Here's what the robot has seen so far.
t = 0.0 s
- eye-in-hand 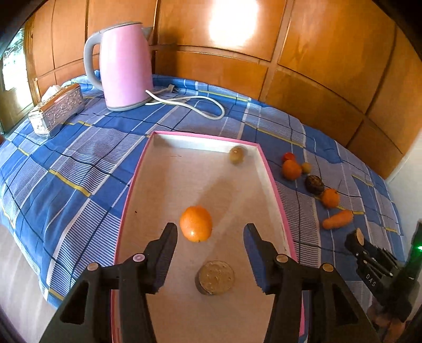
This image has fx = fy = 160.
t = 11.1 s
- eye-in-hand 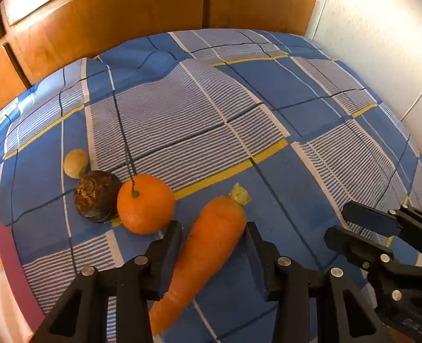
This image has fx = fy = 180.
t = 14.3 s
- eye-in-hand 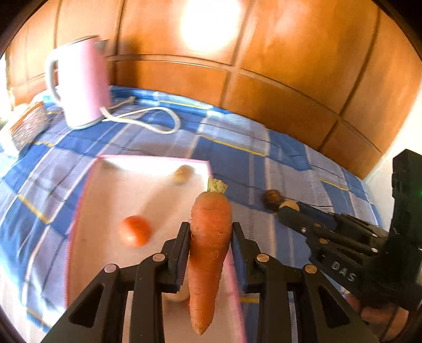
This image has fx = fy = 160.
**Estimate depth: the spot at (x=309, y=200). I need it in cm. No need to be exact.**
32 centimeters.

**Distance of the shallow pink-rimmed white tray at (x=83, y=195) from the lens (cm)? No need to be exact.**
17 centimeters.

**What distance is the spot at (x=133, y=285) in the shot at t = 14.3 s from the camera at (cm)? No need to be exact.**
6 centimeters.

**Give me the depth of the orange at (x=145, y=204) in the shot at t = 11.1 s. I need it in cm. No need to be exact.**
10 centimeters.

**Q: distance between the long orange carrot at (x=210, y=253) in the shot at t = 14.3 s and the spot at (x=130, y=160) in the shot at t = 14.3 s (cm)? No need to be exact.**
21 centimeters.

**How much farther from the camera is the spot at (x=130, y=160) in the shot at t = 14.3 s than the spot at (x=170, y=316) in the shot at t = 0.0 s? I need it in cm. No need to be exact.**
12 centimeters.

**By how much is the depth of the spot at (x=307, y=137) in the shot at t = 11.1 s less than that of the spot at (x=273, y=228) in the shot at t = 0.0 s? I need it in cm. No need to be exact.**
3 centimeters.

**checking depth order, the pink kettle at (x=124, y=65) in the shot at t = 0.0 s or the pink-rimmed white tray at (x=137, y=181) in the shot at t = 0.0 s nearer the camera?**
The pink-rimmed white tray.

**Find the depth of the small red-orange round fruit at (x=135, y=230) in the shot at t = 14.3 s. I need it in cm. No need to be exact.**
16 centimeters.

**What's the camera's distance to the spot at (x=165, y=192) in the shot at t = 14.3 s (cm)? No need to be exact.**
24 centimeters.

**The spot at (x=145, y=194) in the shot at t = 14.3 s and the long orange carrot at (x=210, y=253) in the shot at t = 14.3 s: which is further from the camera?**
The spot at (x=145, y=194) in the shot at t = 14.3 s.

